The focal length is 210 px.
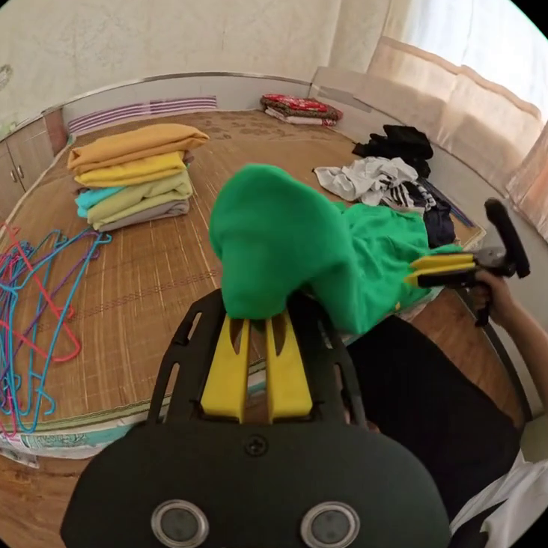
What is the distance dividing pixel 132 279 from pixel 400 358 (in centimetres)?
48.3

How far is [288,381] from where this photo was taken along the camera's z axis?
0.226 feet

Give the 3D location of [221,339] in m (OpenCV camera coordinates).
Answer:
(-0.022, 0.027, 0.083)

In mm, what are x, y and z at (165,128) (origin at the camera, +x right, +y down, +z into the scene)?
(-217, -301, 337)

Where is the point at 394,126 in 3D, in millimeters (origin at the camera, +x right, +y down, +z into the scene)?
(771, -936, 1029)

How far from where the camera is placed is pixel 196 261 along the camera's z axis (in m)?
0.384

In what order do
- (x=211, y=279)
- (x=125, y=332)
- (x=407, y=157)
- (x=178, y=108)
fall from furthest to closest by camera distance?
1. (x=178, y=108)
2. (x=407, y=157)
3. (x=211, y=279)
4. (x=125, y=332)

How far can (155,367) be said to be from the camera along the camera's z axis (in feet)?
0.812

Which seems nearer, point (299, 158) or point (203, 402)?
point (203, 402)

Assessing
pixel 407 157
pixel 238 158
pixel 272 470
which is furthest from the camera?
pixel 407 157

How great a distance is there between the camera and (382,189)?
2.365ft

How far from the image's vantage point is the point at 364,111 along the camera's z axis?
1338 millimetres

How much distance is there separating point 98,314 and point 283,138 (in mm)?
1194

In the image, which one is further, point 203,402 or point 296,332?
point 296,332

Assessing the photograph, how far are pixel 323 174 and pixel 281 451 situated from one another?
33.42 inches

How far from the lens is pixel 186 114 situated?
1.333 metres

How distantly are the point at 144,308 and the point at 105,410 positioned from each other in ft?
0.566

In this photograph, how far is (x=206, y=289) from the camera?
34.5 cm

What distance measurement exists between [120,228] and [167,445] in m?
0.533

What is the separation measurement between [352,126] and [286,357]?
2.002 m

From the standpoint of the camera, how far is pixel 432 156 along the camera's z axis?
95.0cm

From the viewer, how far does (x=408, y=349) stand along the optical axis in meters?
0.299

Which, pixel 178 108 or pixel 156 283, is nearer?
pixel 156 283
